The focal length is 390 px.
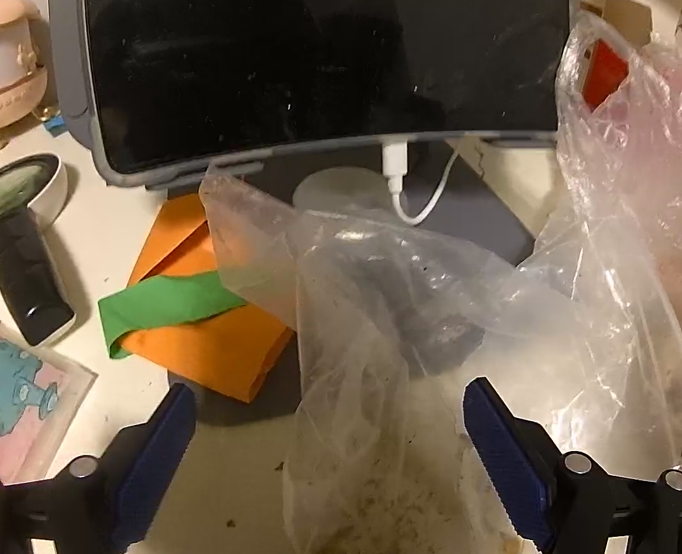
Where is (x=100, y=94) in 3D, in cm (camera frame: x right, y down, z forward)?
(-7.8, -6.0, 9.9)

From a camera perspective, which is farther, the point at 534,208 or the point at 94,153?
the point at 534,208

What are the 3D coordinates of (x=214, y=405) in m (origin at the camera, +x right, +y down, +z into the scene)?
(-0.049, 0.049, 0.140)

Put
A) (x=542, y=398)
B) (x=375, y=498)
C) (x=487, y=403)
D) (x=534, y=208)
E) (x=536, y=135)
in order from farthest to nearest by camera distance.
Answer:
(x=534, y=208), (x=536, y=135), (x=542, y=398), (x=375, y=498), (x=487, y=403)

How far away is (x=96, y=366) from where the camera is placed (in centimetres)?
14.3

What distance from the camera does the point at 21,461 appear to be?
105 millimetres

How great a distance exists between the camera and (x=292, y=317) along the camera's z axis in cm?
14.4

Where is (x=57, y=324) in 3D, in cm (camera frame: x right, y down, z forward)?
(-12.4, 2.0, 13.8)

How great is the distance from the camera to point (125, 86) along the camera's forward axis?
0.10 m

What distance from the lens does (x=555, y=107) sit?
0.531ft

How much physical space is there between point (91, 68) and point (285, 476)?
0.15m

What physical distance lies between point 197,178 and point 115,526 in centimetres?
11.2

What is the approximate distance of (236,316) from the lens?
0.469 ft

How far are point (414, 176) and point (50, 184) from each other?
239 mm

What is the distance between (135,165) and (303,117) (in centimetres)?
6.0

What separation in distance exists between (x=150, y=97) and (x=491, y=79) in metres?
0.13

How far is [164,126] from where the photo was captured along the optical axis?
0.370 feet

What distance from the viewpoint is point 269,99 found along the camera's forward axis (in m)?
0.12

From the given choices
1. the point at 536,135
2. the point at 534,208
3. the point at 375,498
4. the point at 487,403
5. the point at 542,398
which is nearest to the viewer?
the point at 487,403

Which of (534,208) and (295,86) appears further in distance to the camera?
(534,208)

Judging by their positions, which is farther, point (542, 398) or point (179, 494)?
point (542, 398)

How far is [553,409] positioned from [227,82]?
0.18 m

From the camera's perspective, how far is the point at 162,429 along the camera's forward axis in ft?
0.28
